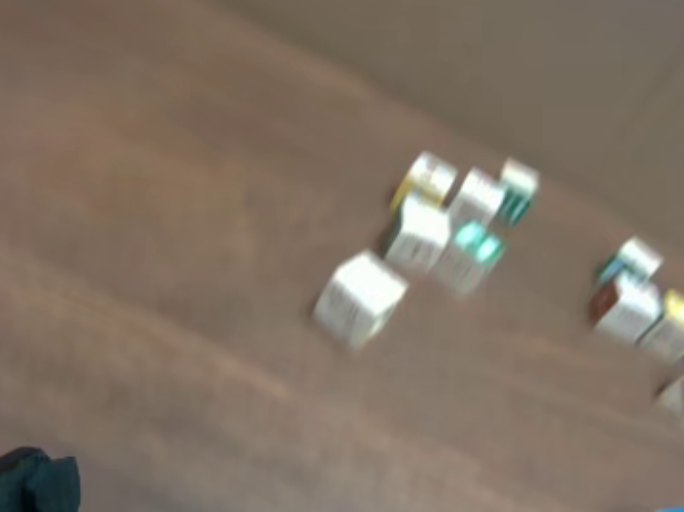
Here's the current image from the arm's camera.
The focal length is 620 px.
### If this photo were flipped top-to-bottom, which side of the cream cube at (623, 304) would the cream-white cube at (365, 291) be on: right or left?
left

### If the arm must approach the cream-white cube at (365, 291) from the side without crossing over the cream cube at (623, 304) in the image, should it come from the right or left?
left

